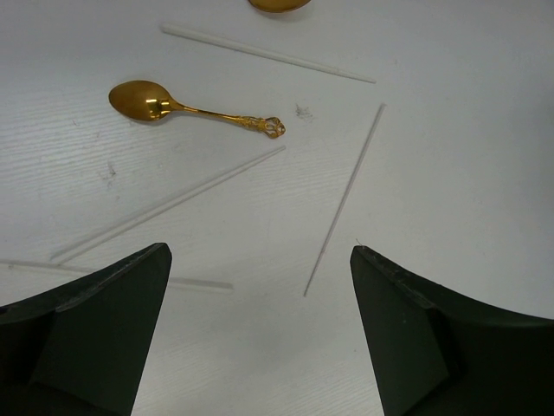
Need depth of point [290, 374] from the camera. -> Its depth is about 34.8 centimeters.
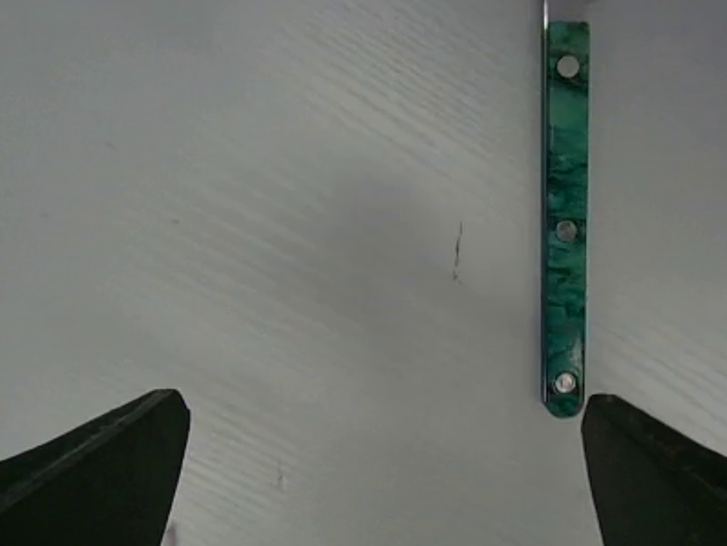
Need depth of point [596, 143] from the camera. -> Its depth is about 21.2 centimeters.
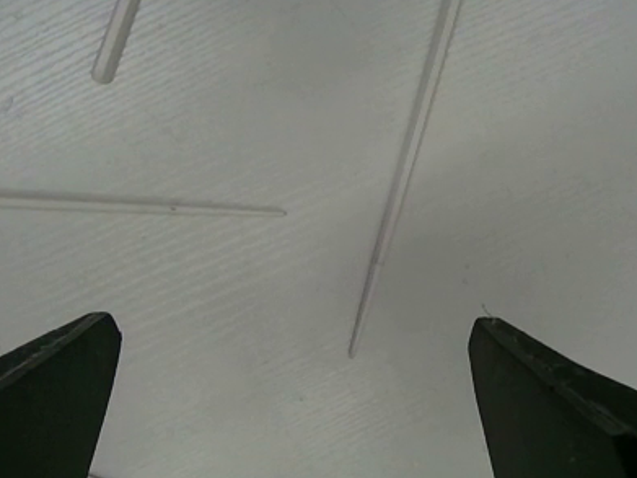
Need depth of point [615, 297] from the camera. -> Its depth is about 32.3 centimeters.
